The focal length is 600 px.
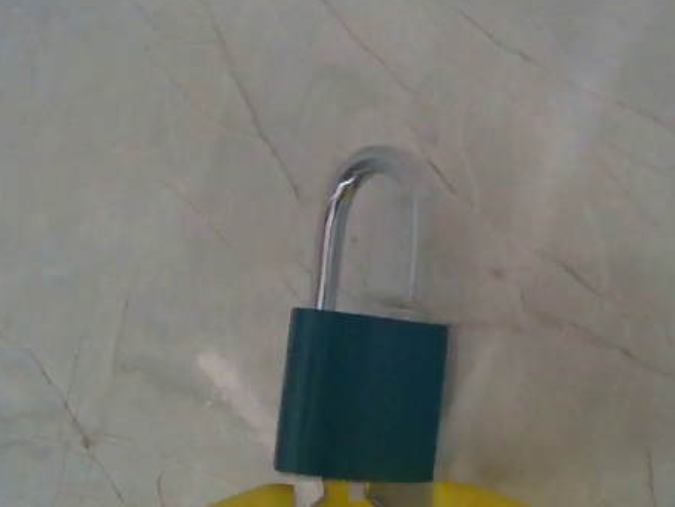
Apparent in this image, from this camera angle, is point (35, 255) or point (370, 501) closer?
point (370, 501)

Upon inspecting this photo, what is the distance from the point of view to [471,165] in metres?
0.100

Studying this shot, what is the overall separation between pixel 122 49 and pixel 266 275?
60 mm

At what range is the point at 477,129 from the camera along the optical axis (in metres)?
0.100

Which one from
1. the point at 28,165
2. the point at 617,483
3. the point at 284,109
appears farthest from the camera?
the point at 28,165

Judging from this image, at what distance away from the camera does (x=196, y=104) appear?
0.122 m

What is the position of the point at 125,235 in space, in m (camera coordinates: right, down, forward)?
(-0.043, -0.003, 0.124)

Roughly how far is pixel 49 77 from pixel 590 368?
0.415 feet

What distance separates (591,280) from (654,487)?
32mm

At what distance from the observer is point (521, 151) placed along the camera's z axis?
97 millimetres

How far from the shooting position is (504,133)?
0.099 meters

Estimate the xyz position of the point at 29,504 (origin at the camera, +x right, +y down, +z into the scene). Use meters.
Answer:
(-0.066, 0.054, 0.126)

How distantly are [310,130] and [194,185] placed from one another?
0.086ft

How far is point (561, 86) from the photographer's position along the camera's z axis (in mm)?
96

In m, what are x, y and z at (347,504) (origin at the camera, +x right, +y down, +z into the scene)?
(0.002, 0.038, 0.088)

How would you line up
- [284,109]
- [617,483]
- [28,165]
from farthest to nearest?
[28,165], [284,109], [617,483]

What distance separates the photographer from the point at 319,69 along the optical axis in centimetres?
11.2

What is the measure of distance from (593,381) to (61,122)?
11.9cm

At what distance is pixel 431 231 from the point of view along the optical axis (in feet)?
0.331

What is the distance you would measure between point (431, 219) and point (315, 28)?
4.3 cm

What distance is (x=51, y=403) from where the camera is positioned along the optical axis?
0.416ft

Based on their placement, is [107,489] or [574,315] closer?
[574,315]

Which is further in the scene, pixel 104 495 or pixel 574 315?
pixel 104 495
